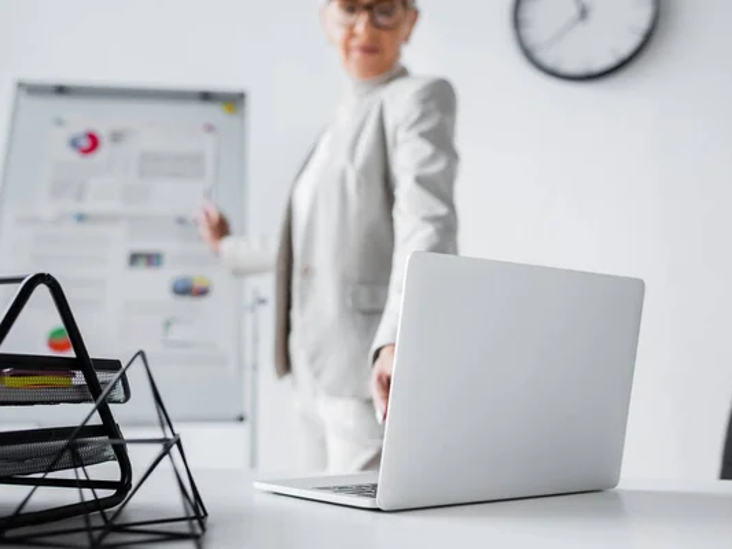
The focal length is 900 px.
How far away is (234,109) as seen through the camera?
271cm

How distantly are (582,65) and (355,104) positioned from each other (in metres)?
0.98

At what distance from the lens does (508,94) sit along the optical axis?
272cm

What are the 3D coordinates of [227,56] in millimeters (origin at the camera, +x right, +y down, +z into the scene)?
(-465, -730, 3013)

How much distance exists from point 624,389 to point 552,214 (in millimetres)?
1759

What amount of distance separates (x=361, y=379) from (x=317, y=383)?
10cm

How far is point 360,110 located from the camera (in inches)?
73.7

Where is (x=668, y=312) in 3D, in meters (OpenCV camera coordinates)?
(0.82, 0.10, 2.47)

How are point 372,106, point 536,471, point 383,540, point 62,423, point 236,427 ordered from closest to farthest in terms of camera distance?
point 383,540 < point 536,471 < point 372,106 < point 62,423 < point 236,427

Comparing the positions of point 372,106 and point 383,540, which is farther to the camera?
point 372,106

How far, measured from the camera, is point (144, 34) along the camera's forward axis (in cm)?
297

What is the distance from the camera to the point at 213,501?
0.77 meters

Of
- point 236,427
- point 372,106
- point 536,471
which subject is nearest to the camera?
point 536,471

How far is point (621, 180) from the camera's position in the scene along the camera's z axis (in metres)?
2.56

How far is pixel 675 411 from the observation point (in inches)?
96.1

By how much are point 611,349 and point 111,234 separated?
6.24 feet

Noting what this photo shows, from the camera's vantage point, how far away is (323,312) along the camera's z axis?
1.79 meters

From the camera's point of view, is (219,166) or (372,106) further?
(219,166)

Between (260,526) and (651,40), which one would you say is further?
(651,40)

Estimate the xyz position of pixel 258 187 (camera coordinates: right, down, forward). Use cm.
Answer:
(-35, -28, 293)

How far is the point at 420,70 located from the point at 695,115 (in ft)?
2.74

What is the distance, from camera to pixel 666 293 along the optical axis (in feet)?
8.09

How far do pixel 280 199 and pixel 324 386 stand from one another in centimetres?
128
